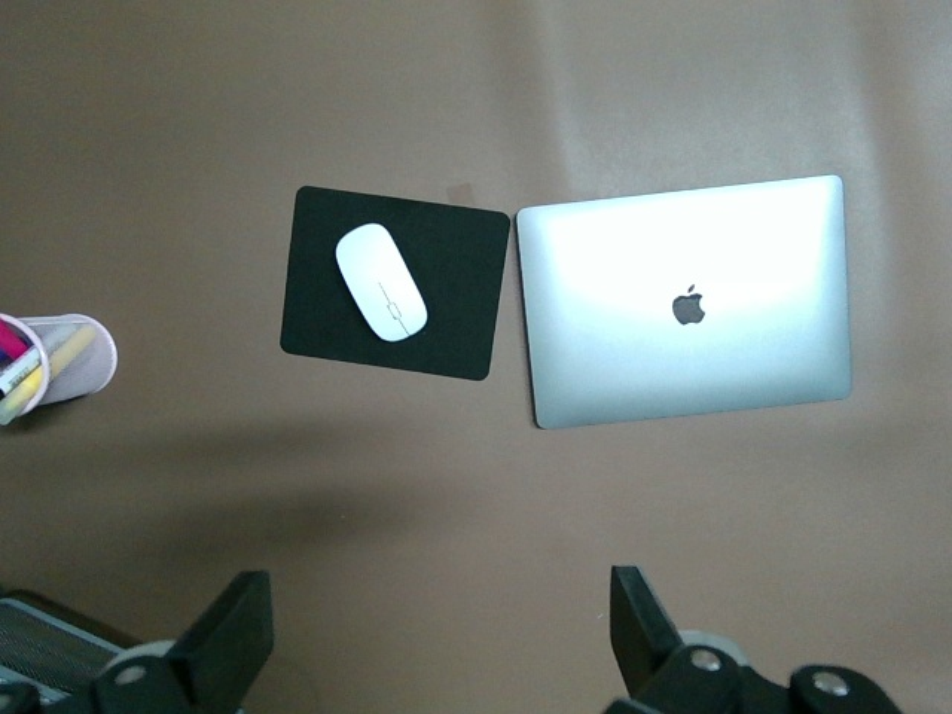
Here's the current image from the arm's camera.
fingers to the laptop at (679, 304) forward along the gripper's axis ... 388 millimetres
the laptop at (679, 304) alignment move from the tool axis ... 197 millimetres right, then 84 millimetres up
